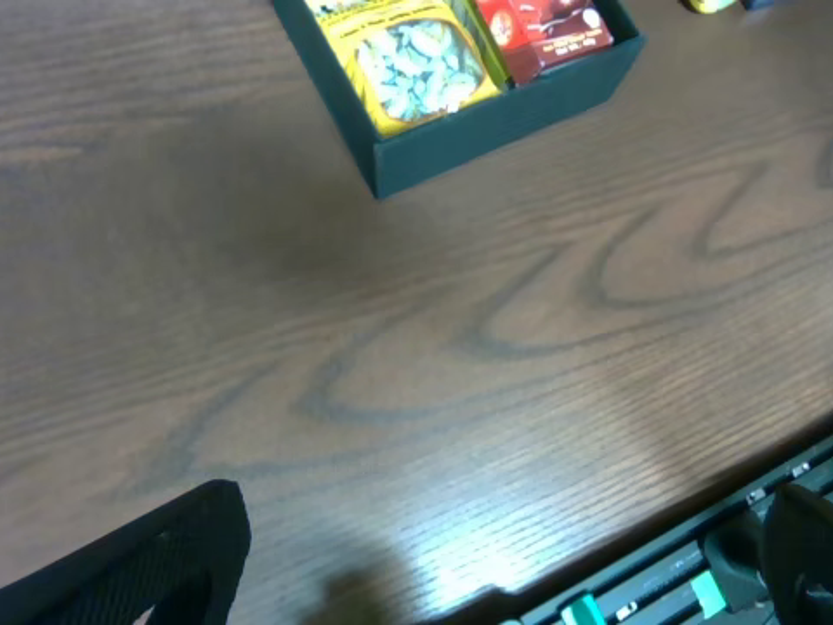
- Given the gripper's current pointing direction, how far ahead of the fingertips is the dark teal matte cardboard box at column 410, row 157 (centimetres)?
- Roughly 30.1 cm ahead of the tips.
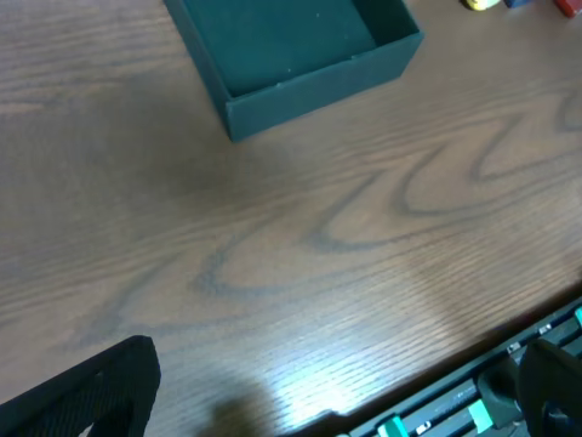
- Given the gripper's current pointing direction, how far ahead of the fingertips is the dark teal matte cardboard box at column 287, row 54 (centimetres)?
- Roughly 39.2 cm ahead of the tips.
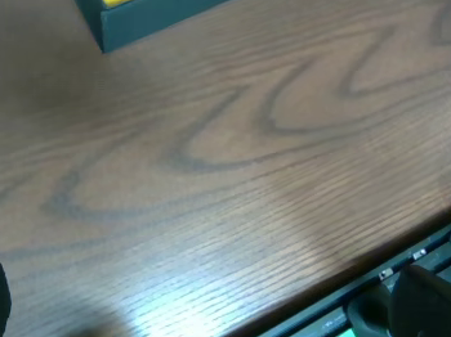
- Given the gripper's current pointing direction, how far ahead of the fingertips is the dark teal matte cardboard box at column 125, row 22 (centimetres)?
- Roughly 29.7 cm ahead of the tips.
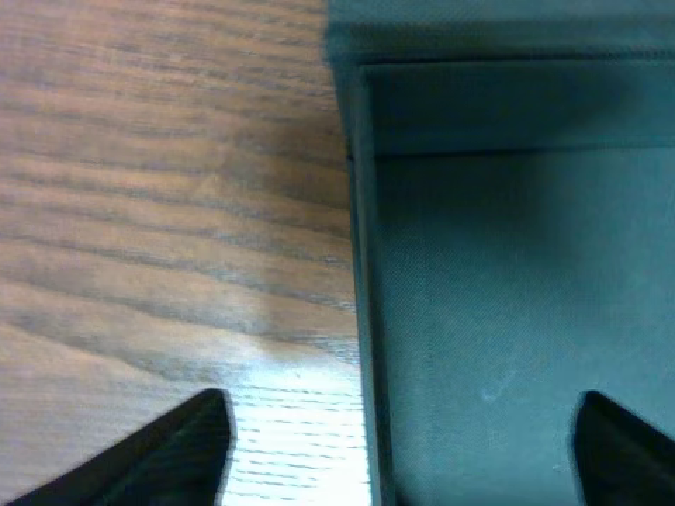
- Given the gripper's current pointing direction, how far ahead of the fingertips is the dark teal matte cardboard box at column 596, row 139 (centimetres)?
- Roughly 7.4 cm ahead of the tips.
